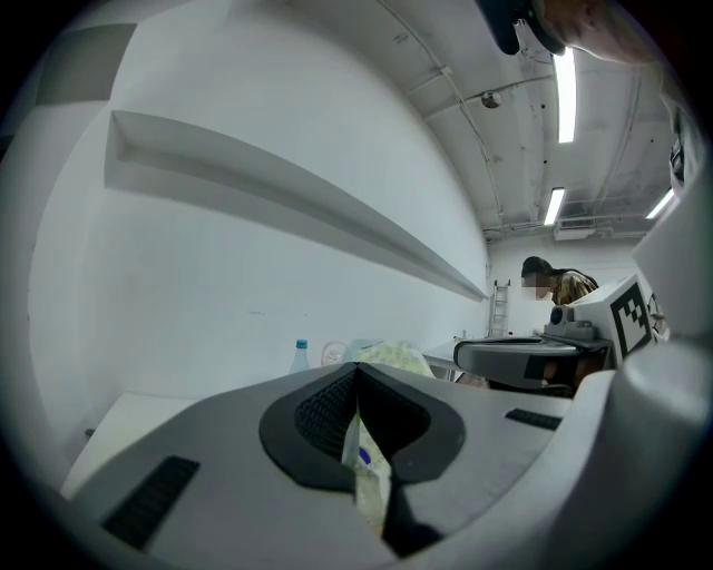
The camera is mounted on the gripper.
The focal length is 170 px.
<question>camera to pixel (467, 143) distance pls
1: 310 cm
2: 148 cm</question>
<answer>2</answer>
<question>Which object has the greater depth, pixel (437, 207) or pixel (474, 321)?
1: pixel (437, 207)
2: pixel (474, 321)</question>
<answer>2</answer>
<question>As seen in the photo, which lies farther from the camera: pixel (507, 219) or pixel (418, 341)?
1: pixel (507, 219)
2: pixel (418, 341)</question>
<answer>1</answer>
